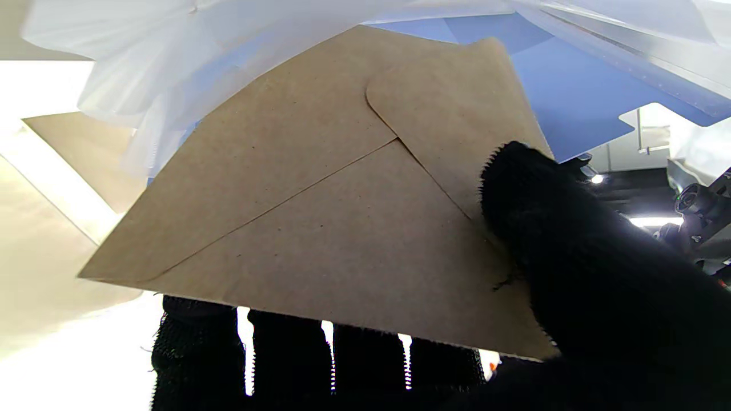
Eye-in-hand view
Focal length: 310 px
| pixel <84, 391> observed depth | 33 cm |
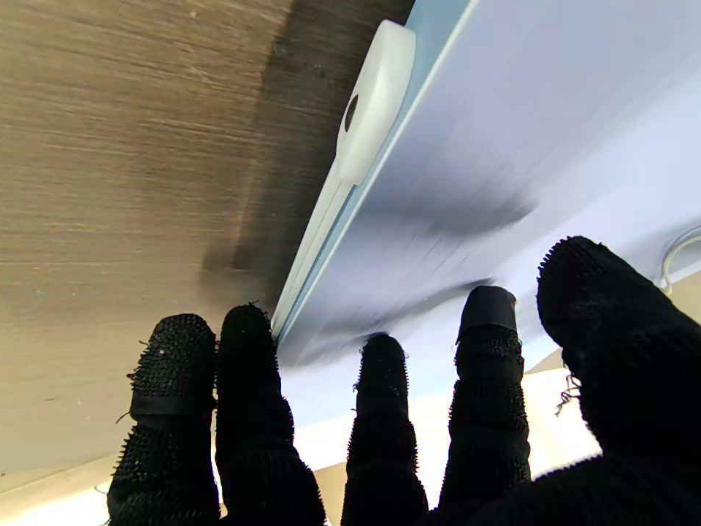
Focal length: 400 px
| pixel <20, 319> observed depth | 14 cm |
